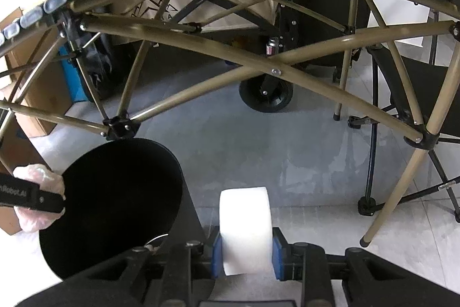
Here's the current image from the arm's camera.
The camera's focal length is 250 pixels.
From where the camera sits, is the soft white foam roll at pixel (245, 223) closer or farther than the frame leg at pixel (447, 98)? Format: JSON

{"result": "closer"}

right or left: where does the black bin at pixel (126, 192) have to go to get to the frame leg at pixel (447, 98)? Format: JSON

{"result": "right"}

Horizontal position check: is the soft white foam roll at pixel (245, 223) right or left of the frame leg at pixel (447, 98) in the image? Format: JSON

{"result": "left"}

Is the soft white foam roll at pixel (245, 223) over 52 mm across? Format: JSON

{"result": false}

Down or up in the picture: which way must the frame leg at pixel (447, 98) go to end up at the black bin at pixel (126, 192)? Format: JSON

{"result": "down"}

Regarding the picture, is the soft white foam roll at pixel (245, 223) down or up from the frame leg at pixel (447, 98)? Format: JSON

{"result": "down"}

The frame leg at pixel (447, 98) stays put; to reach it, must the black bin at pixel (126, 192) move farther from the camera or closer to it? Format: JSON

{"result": "closer"}

